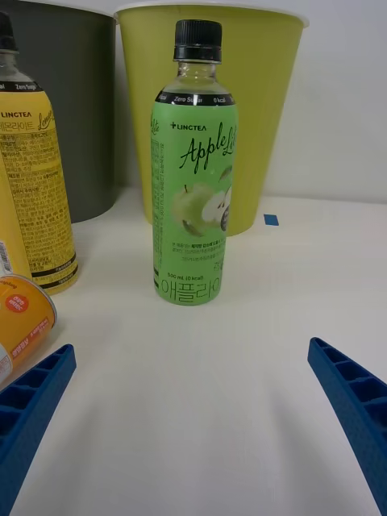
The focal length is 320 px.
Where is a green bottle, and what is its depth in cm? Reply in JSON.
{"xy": [193, 130], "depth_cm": 20.3}
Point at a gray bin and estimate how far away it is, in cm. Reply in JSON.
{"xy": [76, 60], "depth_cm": 31.7}
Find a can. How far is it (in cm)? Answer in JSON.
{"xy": [26, 314], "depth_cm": 20.1}
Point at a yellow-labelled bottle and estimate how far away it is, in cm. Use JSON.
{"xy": [35, 224], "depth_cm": 24.7}
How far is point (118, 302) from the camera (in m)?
0.280
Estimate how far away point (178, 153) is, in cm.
21.2
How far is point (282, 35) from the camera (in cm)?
28.7
